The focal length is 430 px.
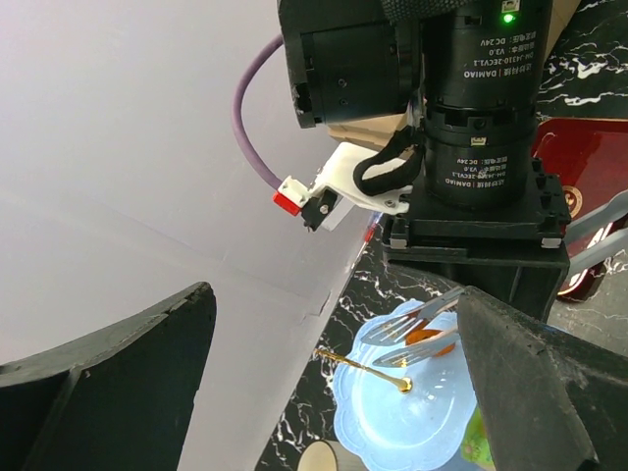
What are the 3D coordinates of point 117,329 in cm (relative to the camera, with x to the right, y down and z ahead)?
(-4.7, 2.2, 10.3)

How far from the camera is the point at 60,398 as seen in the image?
0.230 ft

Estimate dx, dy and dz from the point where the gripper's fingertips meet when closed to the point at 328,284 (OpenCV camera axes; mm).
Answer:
(22, 79, 707)

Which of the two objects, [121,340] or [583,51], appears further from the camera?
[583,51]

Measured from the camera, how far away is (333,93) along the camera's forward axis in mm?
189

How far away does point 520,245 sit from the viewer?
0.226 metres

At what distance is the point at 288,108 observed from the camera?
742mm

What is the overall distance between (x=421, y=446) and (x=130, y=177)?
1.838 feet

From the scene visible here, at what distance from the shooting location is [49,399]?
0.067 meters

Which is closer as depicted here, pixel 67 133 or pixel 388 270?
pixel 67 133

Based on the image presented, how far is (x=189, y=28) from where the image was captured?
65.6 cm

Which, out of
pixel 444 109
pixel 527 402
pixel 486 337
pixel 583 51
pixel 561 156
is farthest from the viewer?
pixel 583 51

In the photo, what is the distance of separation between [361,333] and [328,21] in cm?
32.9

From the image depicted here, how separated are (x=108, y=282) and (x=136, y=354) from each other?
65.4cm

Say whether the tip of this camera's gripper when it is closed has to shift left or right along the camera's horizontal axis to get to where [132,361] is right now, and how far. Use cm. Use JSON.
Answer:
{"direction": "left", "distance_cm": 4.6}

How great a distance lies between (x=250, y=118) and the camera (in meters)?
0.720

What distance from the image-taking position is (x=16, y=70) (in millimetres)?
585

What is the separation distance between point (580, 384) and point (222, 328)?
2.473 feet

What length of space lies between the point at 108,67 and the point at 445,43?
587 mm

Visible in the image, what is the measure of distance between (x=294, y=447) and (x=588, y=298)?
1.827 feet

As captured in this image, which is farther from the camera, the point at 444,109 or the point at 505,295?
the point at 505,295

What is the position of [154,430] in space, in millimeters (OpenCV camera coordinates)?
(-38, 47, 103)

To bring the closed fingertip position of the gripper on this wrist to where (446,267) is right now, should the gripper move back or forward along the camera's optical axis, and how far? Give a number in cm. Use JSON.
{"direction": "forward", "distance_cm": 9.6}

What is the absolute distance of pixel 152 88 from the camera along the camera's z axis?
2.146ft

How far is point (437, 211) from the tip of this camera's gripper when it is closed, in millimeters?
106

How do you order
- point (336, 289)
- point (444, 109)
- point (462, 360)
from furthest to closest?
point (336, 289) → point (462, 360) → point (444, 109)

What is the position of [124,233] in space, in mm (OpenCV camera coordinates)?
(-295, -4, 680)
